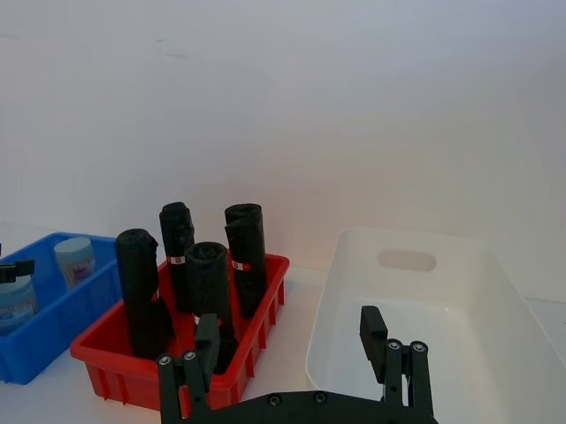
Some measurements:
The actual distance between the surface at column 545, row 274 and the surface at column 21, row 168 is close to 39 in.
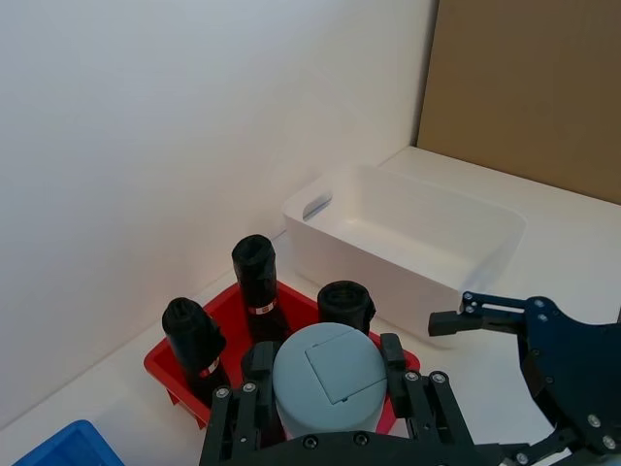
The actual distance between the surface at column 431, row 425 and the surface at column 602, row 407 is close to 5 in.
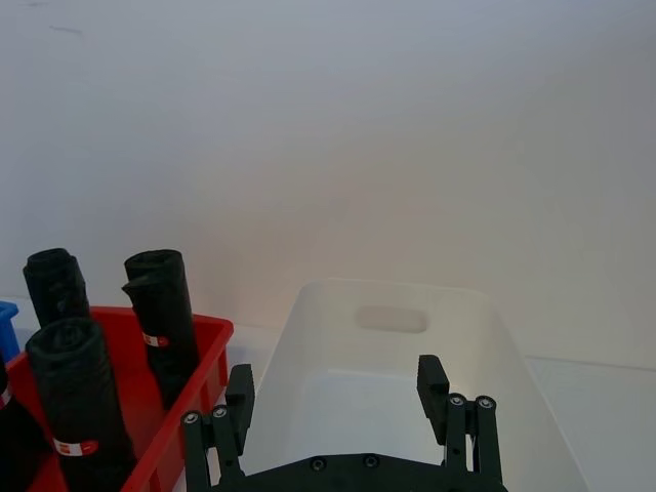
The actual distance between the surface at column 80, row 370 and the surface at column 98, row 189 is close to 13 in.
